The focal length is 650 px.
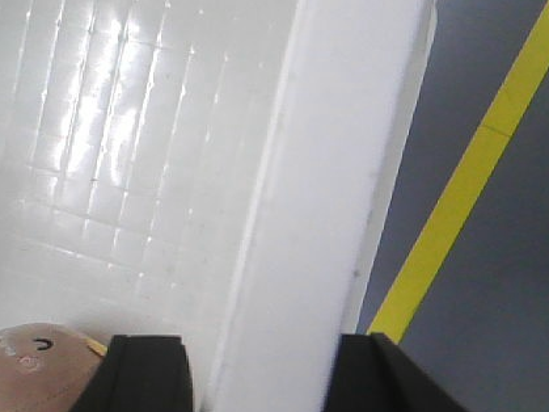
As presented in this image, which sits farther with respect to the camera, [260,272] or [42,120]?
[42,120]

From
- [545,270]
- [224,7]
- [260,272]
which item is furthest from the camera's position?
[545,270]

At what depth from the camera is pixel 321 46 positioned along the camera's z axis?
0.283 ft

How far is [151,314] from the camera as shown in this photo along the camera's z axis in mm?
325

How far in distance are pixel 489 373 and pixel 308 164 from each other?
111.3 centimetres

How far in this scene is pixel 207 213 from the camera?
1.040 feet

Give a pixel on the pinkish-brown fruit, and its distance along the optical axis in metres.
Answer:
(11,407), 0.249 metres

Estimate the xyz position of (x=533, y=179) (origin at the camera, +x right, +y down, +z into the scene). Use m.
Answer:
(0.440, -0.046, 1.131)

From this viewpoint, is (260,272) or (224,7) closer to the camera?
(260,272)

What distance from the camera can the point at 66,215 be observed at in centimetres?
33.2

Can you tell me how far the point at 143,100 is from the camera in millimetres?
323

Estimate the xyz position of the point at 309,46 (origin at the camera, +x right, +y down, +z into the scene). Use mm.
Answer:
(5, -21, 86)

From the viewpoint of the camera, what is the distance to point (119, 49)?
323 mm

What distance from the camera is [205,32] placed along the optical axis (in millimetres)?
314

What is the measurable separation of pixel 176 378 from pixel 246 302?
21mm

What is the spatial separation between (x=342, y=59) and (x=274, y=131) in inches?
0.51

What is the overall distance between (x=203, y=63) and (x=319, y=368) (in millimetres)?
251

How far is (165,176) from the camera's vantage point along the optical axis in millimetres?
322
